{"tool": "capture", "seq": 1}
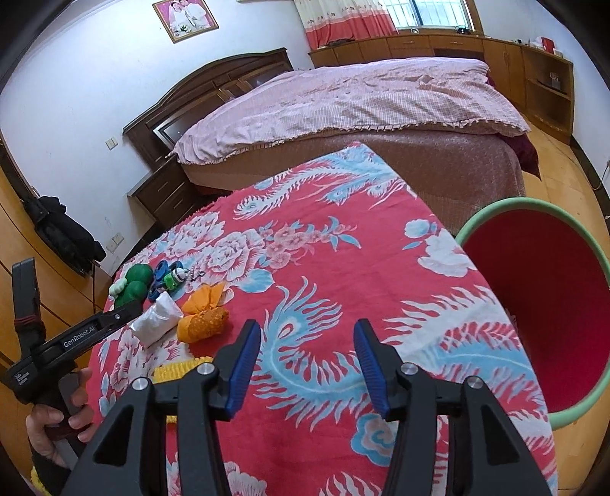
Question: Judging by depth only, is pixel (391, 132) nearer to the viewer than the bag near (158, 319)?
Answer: No.

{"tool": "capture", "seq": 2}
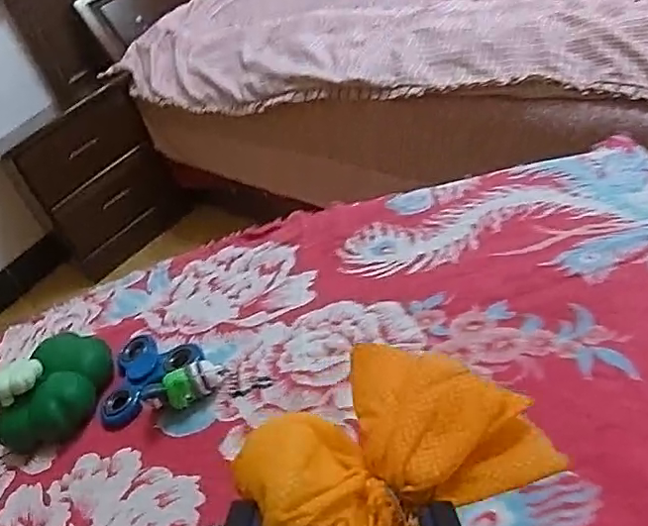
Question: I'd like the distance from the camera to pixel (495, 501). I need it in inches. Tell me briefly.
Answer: Depth: 8.5 inches.

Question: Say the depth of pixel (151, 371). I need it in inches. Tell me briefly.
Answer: The camera is 13.8 inches from pixel (151, 371).

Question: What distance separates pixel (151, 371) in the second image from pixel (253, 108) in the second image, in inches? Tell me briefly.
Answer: 39.4 inches

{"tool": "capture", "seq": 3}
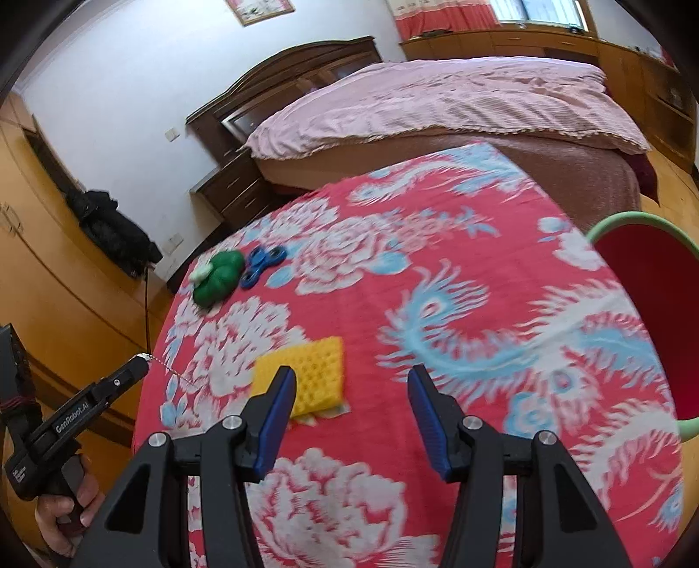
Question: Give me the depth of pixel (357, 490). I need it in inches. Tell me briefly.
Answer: About 5.4 inches from the camera.

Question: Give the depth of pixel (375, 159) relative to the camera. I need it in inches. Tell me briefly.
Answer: That's 33.8 inches.

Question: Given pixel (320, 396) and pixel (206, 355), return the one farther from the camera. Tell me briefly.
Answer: My answer is pixel (206, 355).

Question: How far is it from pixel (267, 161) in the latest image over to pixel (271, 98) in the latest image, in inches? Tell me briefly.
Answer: I'd say 30.0 inches.

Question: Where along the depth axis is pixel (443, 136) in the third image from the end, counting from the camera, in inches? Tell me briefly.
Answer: I'd estimate 18.0 inches.

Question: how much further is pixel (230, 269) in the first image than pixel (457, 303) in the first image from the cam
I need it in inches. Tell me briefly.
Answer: My estimate is 4.4 inches.

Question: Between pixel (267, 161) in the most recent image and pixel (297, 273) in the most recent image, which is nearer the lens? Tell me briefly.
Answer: Pixel (297, 273) in the most recent image, by the look of it.

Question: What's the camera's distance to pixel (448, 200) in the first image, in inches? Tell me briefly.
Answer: Somewhere near 21.7 inches.

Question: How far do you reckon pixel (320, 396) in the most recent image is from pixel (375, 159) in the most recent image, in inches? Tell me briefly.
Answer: Best guess: 35.6 inches.

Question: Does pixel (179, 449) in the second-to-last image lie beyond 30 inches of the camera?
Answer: No.

